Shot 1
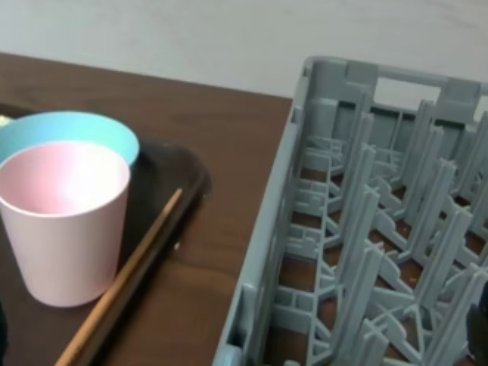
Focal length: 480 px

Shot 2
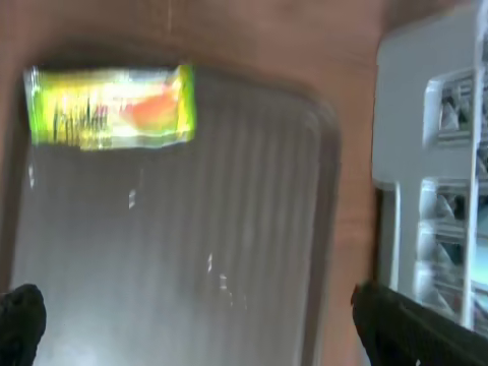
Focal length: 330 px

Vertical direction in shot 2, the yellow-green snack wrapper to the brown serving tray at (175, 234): down.
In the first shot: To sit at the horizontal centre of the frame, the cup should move right.
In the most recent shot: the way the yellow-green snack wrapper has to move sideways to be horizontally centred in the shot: right.
